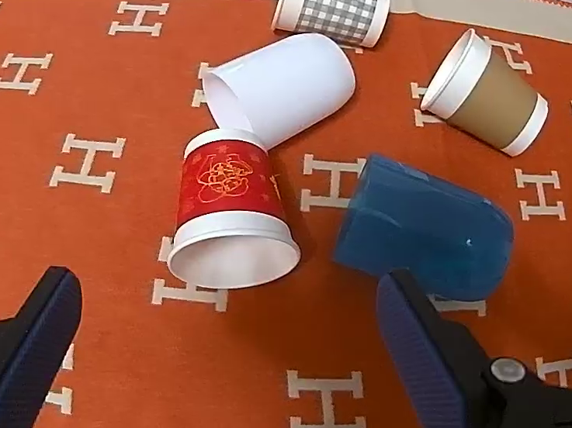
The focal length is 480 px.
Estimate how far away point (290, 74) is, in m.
0.323
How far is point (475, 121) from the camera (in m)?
0.334
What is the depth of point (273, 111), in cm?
31.4
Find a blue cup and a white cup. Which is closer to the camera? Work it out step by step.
Blue cup: at (408, 219), depth ≈ 26.3 cm
White cup: at (283, 86), depth ≈ 31.9 cm
Depths: 26.3 < 31.9
Closer: blue cup
